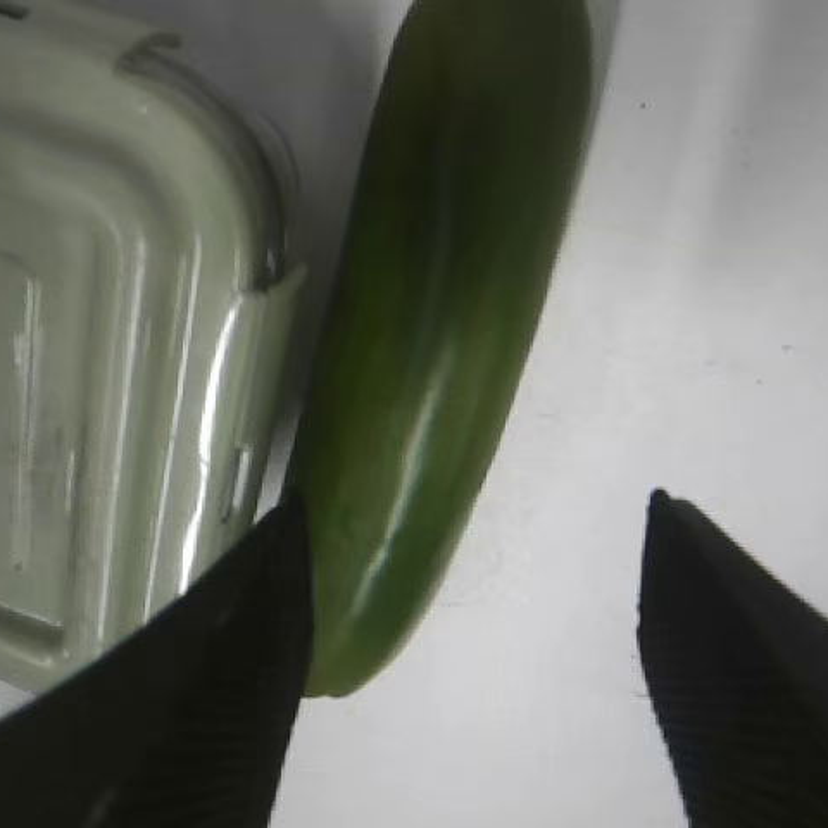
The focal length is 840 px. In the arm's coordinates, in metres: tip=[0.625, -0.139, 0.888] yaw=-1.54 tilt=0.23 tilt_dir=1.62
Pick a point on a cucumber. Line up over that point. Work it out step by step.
Cucumber: at (444, 344)
Where the gripper would land: (553, 338)
Gap right in the picture: about -0.016 m
Gap up in the picture: about 0.013 m
Picture right, in the arm's axes = (cos(yaw), sin(yaw)) = (cos(-1.54), sin(-1.54)) = (0.031, -1.000)
Picture up, in the arm's axes = (-sin(yaw), cos(yaw)) = (1.000, 0.031)
Move = gap right * picture right + gap up * picture up = -0.016 * (0.031, -1.000) + 0.013 * (1.000, 0.031) = (0.013, 0.016) m
New position = tip + move = (0.625, -0.139) + (0.013, 0.016) = (0.638, -0.123) m
Length of the move = sqrt(0.013^2 + 0.016^2) = 0.021 m
Already lined up (within 0.02 m)? 0.021 >= 0.02, so no
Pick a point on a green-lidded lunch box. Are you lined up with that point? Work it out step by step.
Green-lidded lunch box: at (80, 344)
Where the gripper would land: (553, 338)
Gap right in the picture: about -0.079 m
Gap up in the picture: about 0.015 m
Picture right, in the arm's axes = (cos(yaw), sin(yaw)) = (cos(-1.54), sin(-1.54)) = (0.031, -1.000)
Picture up, in the arm's axes = (-sin(yaw), cos(yaw)) = (1.000, 0.031)
Move = gap right * picture right + gap up * picture up = -0.079 * (0.031, -1.000) + 0.015 * (1.000, 0.031) = (0.013, 0.079) m
New position = tip + move = (0.625, -0.139) + (0.013, 0.079) = (0.638, -0.060) m
Length of the move = sqrt(0.013^2 + 0.079^2) = 0.080 m
Lined up (within 0.02 m)? 0.080 >= 0.02, so no
